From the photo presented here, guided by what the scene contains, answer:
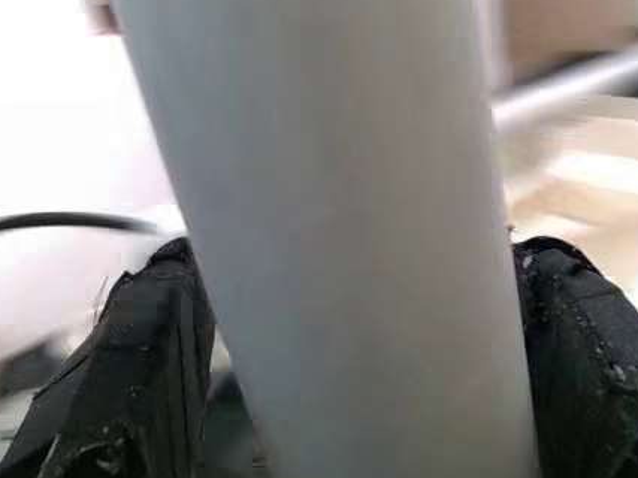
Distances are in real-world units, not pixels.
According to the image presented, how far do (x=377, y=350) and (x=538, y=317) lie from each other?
0.03 m

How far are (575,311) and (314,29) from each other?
4.7 cm

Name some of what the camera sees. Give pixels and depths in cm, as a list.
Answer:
- leg [330,190]: 5.6 cm

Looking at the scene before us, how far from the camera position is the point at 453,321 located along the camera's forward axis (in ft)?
0.20

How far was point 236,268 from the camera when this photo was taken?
6.2cm

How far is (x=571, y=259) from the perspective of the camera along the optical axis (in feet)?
0.28

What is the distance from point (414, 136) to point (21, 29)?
34.34 inches

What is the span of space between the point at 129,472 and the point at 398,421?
1.11 inches

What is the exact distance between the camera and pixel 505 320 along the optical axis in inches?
2.58

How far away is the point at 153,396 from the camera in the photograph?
0.224ft

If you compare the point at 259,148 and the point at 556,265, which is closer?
the point at 259,148

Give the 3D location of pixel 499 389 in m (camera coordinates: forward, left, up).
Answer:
(0.066, -0.019, -0.016)

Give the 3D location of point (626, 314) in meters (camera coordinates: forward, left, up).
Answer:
(0.074, -0.036, -0.009)

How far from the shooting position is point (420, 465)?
6.6 centimetres

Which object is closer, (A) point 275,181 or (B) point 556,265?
(A) point 275,181

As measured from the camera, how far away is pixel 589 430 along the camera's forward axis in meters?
0.07

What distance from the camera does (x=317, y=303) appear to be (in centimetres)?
6.0
